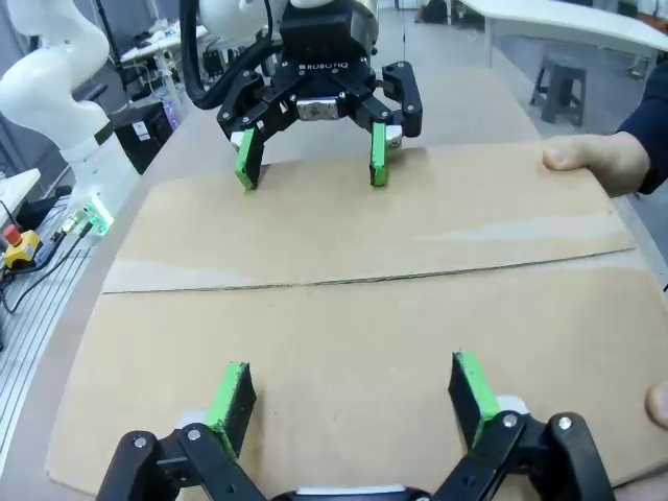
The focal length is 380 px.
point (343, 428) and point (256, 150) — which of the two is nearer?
point (343, 428)

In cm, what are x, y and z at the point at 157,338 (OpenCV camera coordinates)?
(-9.0, 4.0, 18.5)

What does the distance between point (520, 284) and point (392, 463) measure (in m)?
0.110

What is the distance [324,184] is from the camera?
250mm

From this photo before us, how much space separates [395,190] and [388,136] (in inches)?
1.84

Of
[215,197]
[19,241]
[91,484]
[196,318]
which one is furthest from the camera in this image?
[19,241]

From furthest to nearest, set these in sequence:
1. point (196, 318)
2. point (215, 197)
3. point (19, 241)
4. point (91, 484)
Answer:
point (19, 241) > point (215, 197) > point (196, 318) > point (91, 484)

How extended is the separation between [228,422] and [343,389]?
5.9 cm

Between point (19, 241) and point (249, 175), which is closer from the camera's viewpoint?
point (249, 175)

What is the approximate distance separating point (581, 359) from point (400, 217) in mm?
127

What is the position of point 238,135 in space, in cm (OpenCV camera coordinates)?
(-6.7, -9.5, 27.0)

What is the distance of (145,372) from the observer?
0.171m

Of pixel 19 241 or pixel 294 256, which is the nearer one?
pixel 294 256

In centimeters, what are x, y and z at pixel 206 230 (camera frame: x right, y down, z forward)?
(-8.0, -2.1, 24.0)

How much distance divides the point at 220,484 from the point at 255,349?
95mm

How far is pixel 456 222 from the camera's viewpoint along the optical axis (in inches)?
8.32

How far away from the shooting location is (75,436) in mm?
148

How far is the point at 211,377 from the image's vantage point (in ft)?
0.539

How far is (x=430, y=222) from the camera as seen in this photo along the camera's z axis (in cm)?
21.4

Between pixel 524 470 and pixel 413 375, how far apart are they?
0.071 m

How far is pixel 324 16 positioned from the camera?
23.6 centimetres

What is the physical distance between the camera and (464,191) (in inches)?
9.03

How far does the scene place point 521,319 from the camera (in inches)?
6.44
